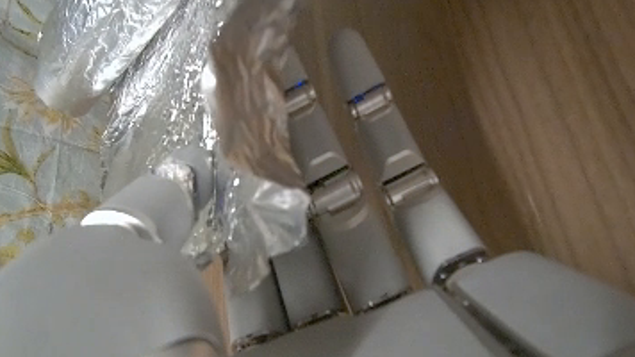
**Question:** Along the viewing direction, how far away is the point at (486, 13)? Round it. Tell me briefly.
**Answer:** The camera depth at the point at (486, 13) is 9 inches.

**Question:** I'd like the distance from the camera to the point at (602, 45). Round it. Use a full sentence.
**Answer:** Seen from the camera, the point at (602, 45) lies at a depth of 7 inches.

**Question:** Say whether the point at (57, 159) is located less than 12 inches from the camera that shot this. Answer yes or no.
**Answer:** no

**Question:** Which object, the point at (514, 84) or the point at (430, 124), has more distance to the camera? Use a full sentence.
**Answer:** Out of the point at (514, 84) and the point at (430, 124), the one further from the camera is the point at (430, 124).

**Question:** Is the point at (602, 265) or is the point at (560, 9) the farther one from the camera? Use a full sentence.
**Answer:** Seen from the camera, of the point at (602, 265) and the point at (560, 9) the further one is the point at (560, 9).

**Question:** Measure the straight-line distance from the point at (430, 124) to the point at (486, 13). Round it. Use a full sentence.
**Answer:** distance from the point at (430, 124) to the point at (486, 13) is roughly 2 inches

